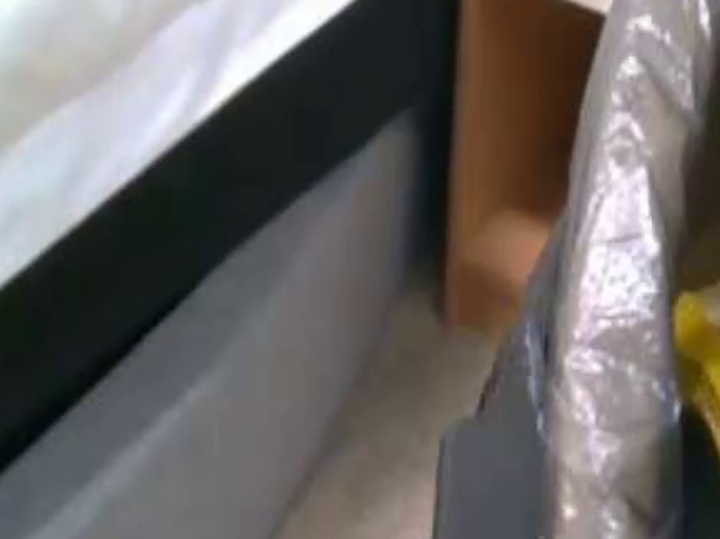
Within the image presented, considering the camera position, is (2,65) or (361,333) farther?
(361,333)

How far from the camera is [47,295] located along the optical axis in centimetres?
46.2

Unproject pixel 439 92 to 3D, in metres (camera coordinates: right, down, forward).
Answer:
(0.077, -0.123, 0.773)

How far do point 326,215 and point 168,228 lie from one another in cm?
16.5

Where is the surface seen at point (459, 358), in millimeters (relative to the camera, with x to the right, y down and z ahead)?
(100, 67, 799)

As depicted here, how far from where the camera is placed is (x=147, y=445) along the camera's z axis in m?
0.532

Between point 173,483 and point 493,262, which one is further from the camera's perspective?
point 493,262

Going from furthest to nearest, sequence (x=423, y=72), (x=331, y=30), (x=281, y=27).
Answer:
1. (x=423, y=72)
2. (x=331, y=30)
3. (x=281, y=27)

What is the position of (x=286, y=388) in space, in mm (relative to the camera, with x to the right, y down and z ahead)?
(-55, 71, 649)

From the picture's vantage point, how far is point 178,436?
0.551 m

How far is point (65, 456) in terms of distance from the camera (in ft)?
1.672

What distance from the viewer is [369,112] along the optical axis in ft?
2.207

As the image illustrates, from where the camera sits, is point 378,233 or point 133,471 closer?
point 133,471

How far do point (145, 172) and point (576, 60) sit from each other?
0.547m

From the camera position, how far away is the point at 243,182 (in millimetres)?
566

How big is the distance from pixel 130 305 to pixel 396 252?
32.8 cm

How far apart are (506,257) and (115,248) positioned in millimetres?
417

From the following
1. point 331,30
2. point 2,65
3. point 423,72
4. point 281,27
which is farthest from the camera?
point 423,72

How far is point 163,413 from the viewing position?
541 millimetres

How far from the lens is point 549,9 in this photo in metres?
0.789

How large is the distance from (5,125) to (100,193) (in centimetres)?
6.4

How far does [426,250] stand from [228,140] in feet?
1.276

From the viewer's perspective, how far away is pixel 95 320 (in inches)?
19.79
